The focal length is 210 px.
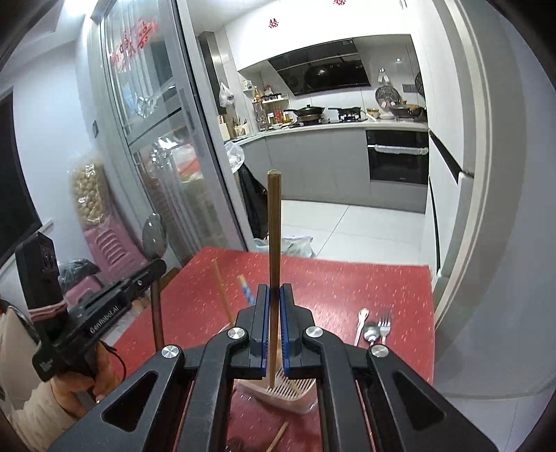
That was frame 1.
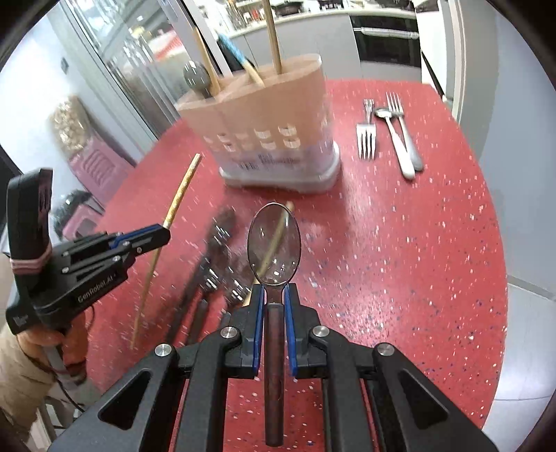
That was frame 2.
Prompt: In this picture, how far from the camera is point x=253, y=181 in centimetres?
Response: Depth: 26.1 cm.

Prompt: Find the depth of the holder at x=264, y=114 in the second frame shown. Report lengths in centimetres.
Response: It's roughly 16.6 cm from the lens.

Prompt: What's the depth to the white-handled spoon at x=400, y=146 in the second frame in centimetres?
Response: Maybe 21.9 cm.

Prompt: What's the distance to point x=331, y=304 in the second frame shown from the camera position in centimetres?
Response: About 16.5 cm.

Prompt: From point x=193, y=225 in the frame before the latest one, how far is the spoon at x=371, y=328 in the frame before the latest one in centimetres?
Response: Estimated: 81.3 cm.

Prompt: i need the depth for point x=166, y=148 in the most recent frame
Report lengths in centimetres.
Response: It's 48.0 cm away.

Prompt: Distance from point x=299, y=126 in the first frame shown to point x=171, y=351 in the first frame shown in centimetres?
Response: Approximately 211.0 cm.

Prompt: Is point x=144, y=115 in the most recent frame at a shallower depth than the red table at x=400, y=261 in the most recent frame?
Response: nope

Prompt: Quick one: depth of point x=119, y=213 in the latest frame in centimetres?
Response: That's 39.4 cm.

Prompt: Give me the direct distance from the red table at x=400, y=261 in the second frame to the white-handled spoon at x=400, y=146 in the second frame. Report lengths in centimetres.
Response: Straight line: 15.7 cm.

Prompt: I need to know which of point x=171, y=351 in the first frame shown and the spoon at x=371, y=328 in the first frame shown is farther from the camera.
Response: Probably the spoon at x=371, y=328 in the first frame shown.

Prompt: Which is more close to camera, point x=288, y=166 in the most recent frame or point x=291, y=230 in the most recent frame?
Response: It's point x=291, y=230 in the most recent frame.

